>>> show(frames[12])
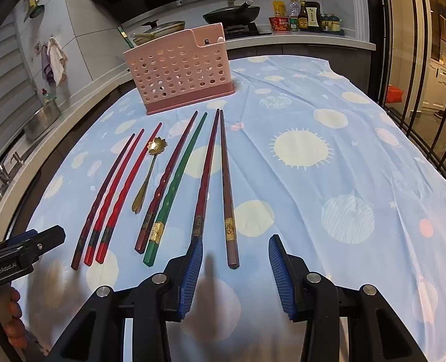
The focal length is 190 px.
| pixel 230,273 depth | 12.5 centimetres |
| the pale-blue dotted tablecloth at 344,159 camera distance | 17.6 centimetres |
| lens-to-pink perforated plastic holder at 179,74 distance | 31.5 centimetres |
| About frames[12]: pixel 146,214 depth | 17.6 centimetres |
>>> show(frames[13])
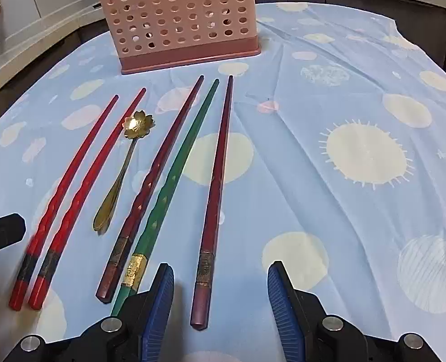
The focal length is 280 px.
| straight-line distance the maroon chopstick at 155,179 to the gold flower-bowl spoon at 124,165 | 3.7 centimetres |
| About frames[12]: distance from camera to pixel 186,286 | 7.7 centimetres |
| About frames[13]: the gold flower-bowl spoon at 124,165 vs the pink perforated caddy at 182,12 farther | The pink perforated caddy |
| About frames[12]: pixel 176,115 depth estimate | 32.5 centimetres |
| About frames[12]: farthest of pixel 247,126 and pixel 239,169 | Pixel 247,126 |
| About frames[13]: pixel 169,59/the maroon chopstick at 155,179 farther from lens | Pixel 169,59 |
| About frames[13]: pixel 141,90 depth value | 28.7 centimetres |
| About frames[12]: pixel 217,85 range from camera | 33.7 centimetres |
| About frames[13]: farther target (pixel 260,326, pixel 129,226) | Pixel 129,226 |
